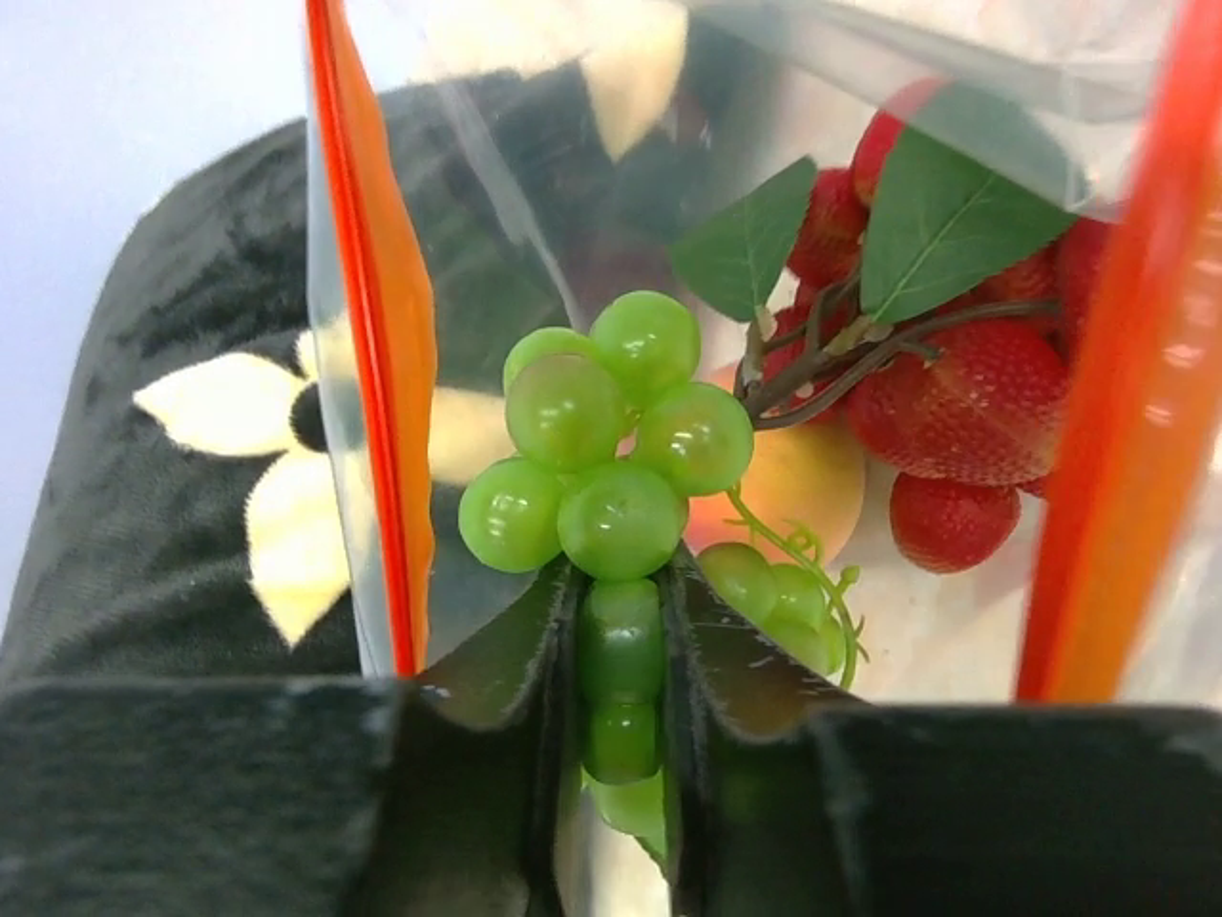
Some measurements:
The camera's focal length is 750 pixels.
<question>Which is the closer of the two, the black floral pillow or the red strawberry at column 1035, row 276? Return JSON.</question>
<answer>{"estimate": "red strawberry"}</answer>
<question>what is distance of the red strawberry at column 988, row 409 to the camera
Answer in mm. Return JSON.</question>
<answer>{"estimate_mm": 162}</answer>
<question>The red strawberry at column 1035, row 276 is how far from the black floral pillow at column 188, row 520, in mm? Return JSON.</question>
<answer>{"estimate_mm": 275}</answer>
